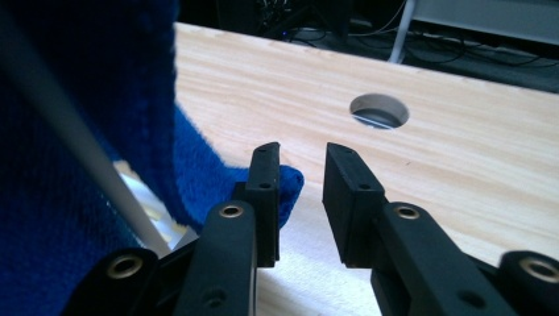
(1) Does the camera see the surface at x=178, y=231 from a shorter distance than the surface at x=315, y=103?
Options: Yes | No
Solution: Yes
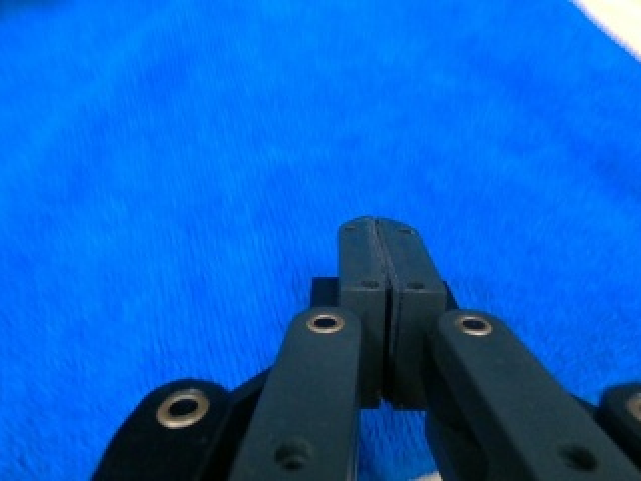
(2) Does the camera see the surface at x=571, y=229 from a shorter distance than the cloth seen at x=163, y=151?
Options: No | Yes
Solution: Yes
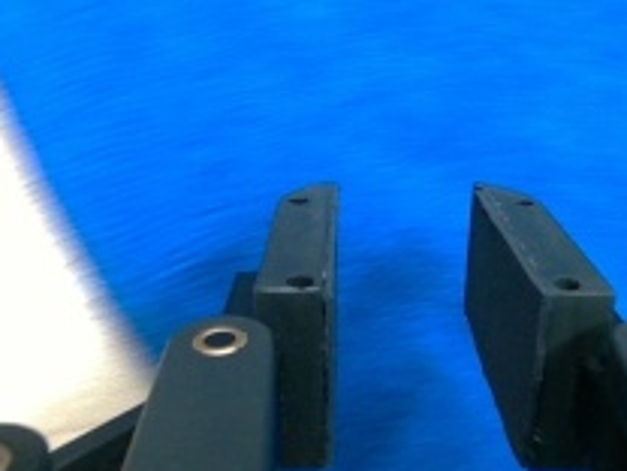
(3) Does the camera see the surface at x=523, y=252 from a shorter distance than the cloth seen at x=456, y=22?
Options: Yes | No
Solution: Yes
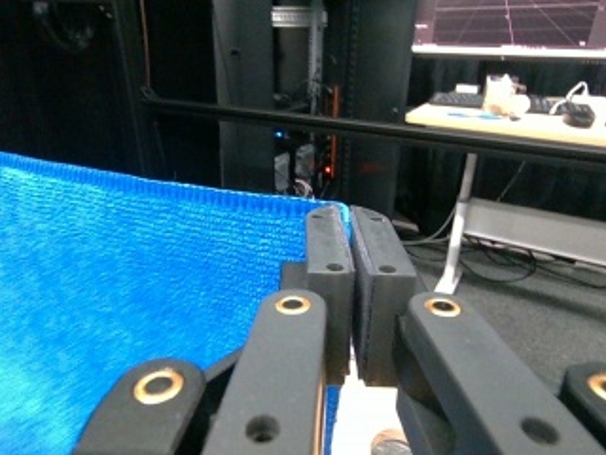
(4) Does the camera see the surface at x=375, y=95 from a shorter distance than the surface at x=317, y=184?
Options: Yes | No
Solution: Yes
